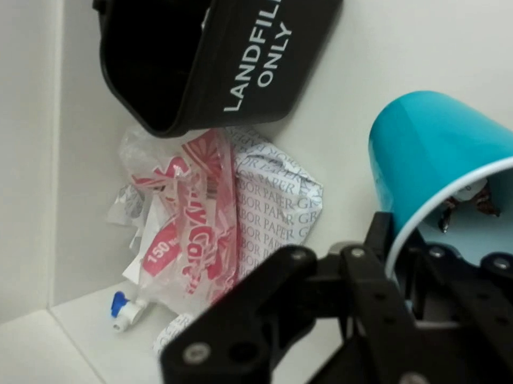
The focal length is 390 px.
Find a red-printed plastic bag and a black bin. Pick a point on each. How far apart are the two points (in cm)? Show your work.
Red-printed plastic bag: pixel (188, 229), depth ~ 44.2 cm
Black bin: pixel (257, 64), depth ~ 34.6 cm
Offset across the image ~ 18.0 cm
Depth offset = 44.2 - 34.6 = 9.6 cm
Total distance = sqrt(offset across the image**2 + depth offset**2) = sqrt(18.0**2 + 9.6**2) = 20.4 cm
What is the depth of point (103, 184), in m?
0.60
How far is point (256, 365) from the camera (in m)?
0.08
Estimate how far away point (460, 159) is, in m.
0.14
